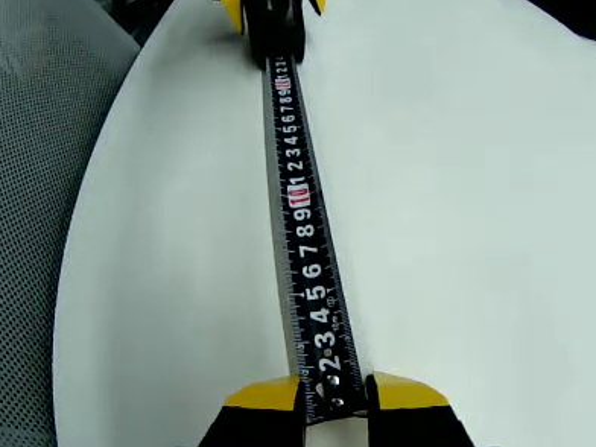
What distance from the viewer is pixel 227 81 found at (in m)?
0.24

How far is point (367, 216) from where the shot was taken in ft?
0.53

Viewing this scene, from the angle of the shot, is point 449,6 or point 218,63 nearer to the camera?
point 218,63

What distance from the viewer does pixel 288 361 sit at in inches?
5.15

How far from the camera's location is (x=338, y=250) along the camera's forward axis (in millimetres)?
155

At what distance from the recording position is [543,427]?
0.09m

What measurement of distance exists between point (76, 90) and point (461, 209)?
34.3 centimetres

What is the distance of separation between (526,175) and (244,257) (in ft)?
0.58

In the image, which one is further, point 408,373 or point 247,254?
point 247,254

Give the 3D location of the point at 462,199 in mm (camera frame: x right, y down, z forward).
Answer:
(90, -13, 161)

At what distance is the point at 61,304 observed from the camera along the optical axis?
0.513 feet

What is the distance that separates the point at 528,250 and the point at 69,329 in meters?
0.26

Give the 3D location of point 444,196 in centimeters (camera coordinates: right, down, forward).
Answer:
(8.0, -1.5, 16.4)

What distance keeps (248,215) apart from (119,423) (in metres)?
0.13

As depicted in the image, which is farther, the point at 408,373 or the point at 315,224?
the point at 315,224

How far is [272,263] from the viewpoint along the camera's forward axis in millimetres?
156

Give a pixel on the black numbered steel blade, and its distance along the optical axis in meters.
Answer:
(292,202), 0.160 meters

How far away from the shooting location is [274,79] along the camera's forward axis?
21.5cm
